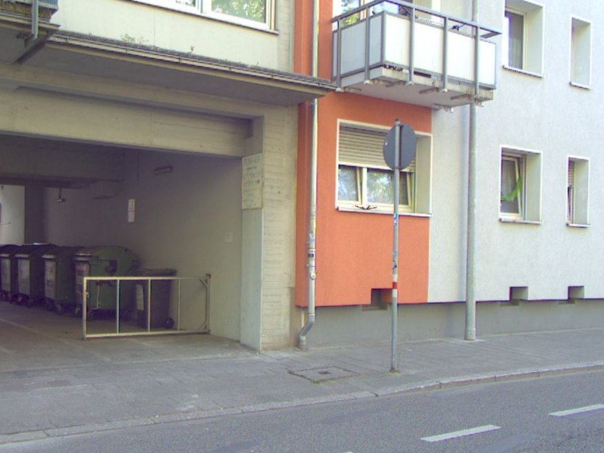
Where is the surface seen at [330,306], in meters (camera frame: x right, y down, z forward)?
(0.43, 1.23, 11.01)

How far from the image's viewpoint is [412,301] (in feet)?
40.1

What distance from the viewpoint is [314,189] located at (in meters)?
10.6

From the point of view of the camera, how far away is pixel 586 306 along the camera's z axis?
15648 mm

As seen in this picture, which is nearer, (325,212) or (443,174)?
(325,212)

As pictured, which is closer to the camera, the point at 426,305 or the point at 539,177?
the point at 426,305

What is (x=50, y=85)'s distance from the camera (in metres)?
8.31

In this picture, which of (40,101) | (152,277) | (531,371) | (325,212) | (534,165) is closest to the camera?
(40,101)

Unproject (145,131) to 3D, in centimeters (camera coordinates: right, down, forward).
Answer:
(-223, -131, 951)

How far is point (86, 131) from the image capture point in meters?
8.91

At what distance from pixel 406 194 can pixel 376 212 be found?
121 centimetres

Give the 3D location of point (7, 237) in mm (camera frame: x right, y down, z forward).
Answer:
(-8706, 292, 19007)

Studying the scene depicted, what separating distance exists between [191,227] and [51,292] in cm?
407

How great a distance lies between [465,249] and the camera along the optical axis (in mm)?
12499

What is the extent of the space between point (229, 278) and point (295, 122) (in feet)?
8.54

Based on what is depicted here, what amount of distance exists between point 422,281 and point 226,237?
3499 mm

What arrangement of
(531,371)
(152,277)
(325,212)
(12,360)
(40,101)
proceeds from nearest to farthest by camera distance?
1. (12,360)
2. (40,101)
3. (531,371)
4. (325,212)
5. (152,277)

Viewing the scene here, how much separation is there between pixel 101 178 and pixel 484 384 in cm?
912

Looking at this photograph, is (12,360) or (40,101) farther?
(40,101)

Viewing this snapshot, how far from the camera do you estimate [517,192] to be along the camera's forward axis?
14445 millimetres

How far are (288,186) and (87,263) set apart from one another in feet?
15.1

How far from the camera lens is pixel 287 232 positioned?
10.4m

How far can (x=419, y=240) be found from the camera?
1211cm
